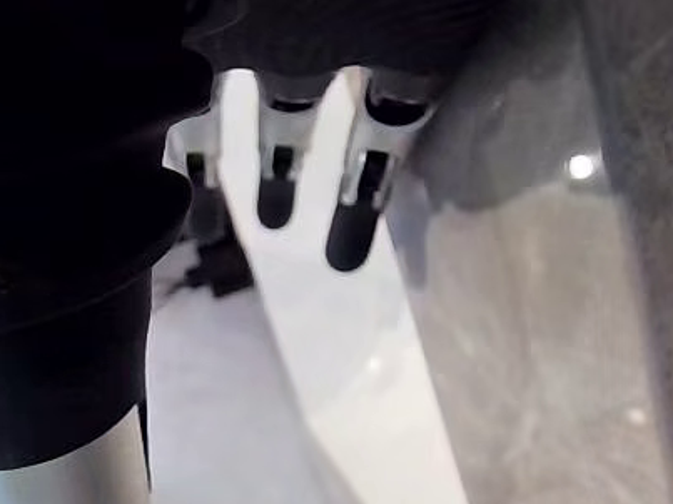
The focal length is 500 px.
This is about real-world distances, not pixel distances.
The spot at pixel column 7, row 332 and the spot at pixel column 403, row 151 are 11.8 centimeters apart.
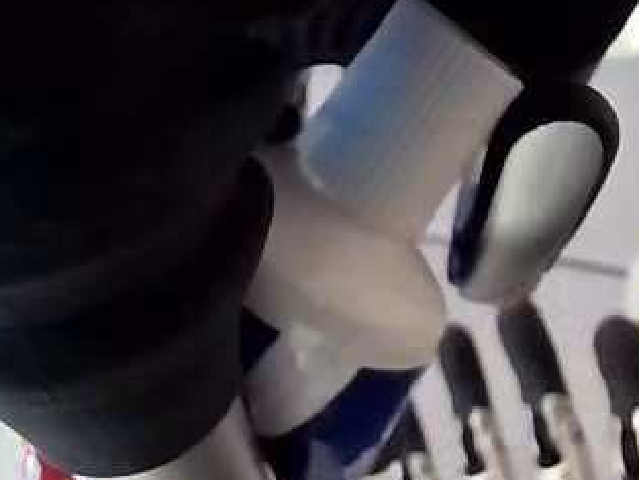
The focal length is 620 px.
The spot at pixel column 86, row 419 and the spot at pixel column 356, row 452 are 4.7 centimeters apart.
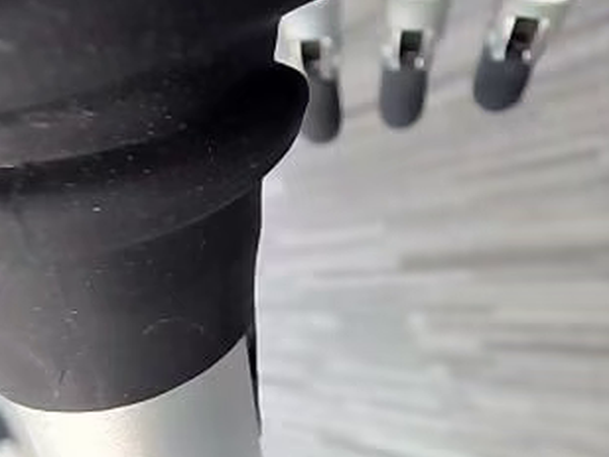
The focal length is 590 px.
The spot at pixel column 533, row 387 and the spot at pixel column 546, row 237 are 29.7 centimeters apart.
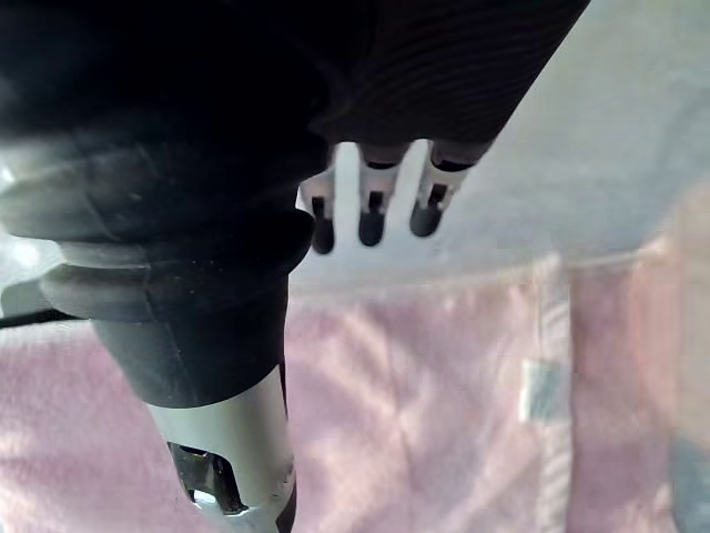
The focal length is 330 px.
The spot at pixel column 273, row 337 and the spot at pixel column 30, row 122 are 4.8 centimeters apart.
